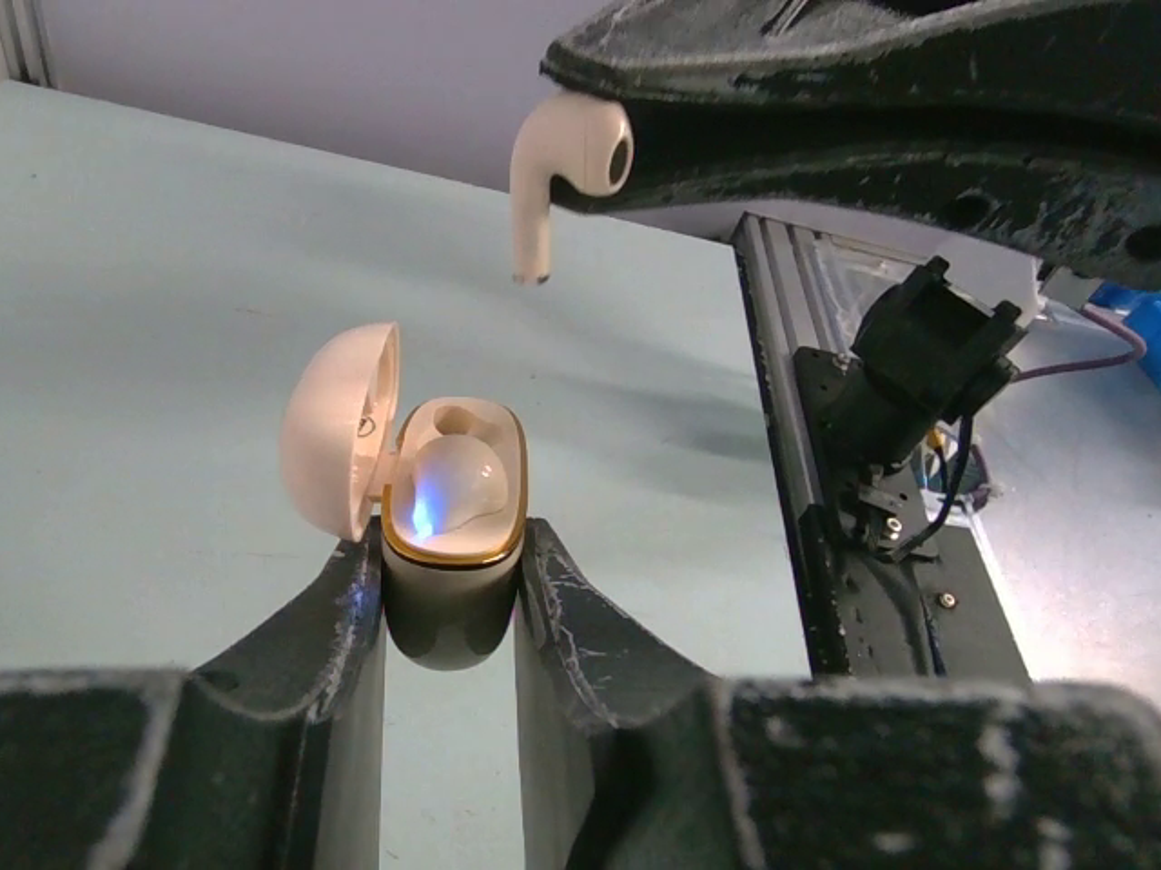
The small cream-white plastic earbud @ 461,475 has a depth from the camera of twelve centimetres.
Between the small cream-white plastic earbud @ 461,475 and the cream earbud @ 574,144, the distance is five centimetres.
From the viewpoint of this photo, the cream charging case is twelve centimetres away.
